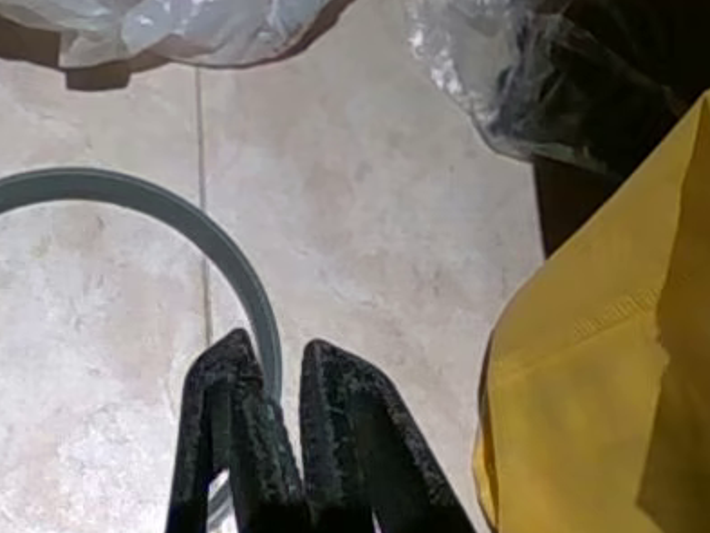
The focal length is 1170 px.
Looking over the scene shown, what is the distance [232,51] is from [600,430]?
0.376 meters

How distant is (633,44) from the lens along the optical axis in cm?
85.2

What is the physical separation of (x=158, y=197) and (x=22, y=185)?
91 mm

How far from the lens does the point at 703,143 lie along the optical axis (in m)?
0.489

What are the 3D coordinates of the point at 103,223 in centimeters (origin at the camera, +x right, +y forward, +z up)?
(-17.1, 77.5, 2.9)

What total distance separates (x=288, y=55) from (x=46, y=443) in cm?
33.7

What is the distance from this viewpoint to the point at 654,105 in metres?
0.827

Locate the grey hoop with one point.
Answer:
(64, 376)

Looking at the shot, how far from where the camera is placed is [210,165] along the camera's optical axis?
81.6 centimetres

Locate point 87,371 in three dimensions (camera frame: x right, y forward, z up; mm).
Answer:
(-173, 730, -66)

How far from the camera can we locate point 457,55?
891mm

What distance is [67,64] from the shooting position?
774mm

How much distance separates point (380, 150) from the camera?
0.851 metres

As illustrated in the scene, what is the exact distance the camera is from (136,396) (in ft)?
2.394

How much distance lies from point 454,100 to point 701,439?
0.370 m

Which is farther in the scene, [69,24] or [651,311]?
[69,24]
